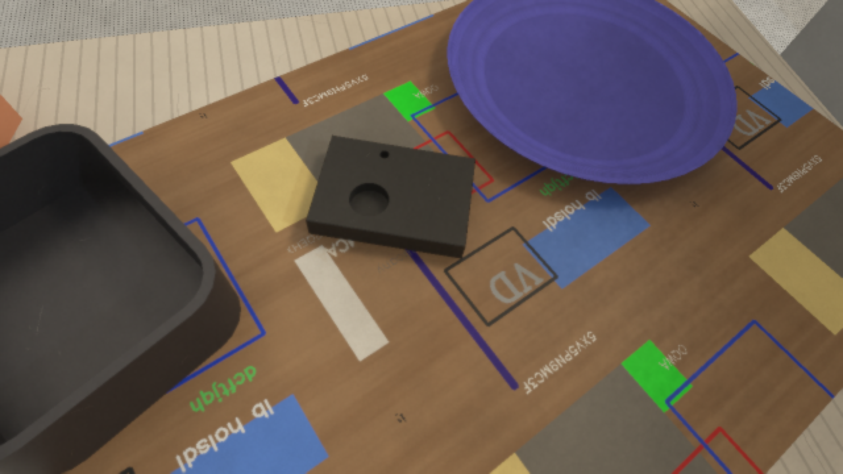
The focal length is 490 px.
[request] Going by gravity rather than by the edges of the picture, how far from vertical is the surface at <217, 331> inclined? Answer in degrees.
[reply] 0°
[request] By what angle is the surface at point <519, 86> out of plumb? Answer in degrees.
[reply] 90°
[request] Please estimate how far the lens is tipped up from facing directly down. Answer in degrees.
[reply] 29°
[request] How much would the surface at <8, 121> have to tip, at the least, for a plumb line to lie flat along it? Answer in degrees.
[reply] 0°
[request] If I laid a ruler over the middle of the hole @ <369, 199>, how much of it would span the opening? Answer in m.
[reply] 0.02 meters
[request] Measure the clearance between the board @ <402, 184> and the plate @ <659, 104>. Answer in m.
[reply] 0.02 meters
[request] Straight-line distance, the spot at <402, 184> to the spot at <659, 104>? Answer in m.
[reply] 0.19 meters
